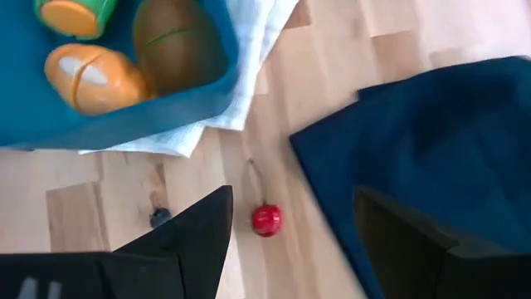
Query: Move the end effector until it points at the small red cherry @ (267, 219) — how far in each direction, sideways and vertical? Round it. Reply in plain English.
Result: The move is 1 cm left and 5 cm down.
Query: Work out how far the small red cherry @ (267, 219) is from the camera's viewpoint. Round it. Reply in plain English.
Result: I'd estimate 18 cm.
